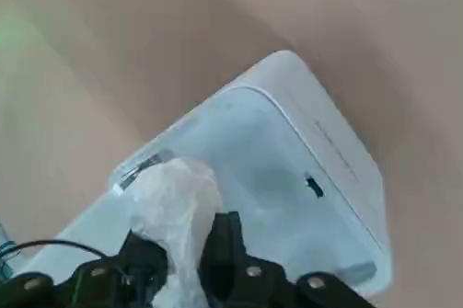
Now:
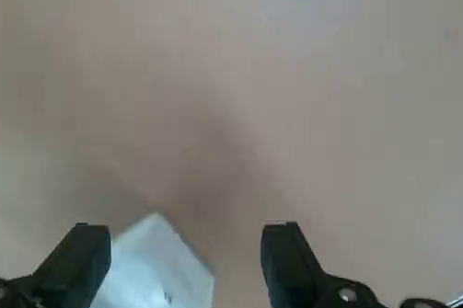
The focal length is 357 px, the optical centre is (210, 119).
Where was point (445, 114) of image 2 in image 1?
out of view
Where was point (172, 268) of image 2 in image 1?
[320, 131]
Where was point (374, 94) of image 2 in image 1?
out of view
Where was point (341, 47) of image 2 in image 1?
out of view
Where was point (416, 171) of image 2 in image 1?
out of view
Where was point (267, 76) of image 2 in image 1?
out of view
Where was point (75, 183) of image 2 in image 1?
out of view
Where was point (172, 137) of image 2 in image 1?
out of view
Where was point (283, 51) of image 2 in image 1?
out of view
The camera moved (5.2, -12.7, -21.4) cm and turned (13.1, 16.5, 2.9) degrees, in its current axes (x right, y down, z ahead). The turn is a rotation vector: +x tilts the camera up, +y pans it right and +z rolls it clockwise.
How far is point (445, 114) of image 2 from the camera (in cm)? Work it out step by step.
In image 1: out of view, so can't triangulate
Depth: about 44.1 cm
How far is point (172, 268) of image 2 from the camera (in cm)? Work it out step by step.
In image 1: (320, 131)
Lens distortion: small
Corrected for the turn = (320, 131) rotated by (-13.1, -16.5, -2.9) degrees = (218, 210)
Shift in y = 210 - 268 = -58 px
Pixels from centre = 210 - 119 = 91 px
Depth = (focal length * move down - pixels from centre * move ahead) / shift = (357 * (-12.7) - 91 * (-21.4)) / (-58) = (-4533.9 - (-1947.4)) / (-58) = -2586.5 / (-58) = 44.6 cm
